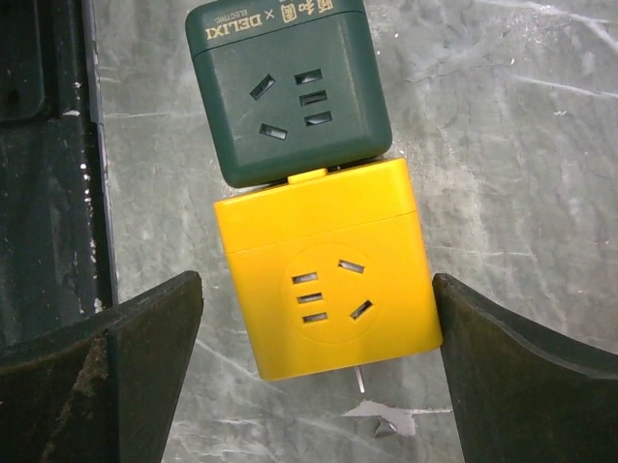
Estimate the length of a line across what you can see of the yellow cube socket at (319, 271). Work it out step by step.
Actual span ≈ 5.7 cm
Edges: (236, 288), (425, 250)
Span in the image = √((425 - 236)² + (288 - 250)²) = 193 px
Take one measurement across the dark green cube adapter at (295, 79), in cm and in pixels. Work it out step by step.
Actual span ≈ 5.5 cm
Edges: (203, 100), (375, 61)
Span in the image = √((375 - 203)² + (100 - 61)²) = 176 px
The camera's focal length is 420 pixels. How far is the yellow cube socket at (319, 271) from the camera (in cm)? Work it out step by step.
Depth = focal length × actual span / span in the image = 420 × 5.7 / 193 = 12.4 cm
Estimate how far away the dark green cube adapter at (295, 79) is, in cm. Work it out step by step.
Depth = focal length × actual span / span in the image = 420 × 5.5 / 176 = 13.1 cm
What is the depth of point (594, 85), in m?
0.174
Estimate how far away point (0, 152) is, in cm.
19.8
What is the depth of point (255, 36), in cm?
12.7
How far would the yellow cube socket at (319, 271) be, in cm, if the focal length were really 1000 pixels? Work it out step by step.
Depth = focal length × actual span / span in the image = 1000 × 5.7 / 193 = 29.5 cm
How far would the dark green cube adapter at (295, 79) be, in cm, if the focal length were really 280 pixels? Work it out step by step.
Depth = focal length × actual span / span in the image = 280 × 5.5 / 176 = 8.8 cm
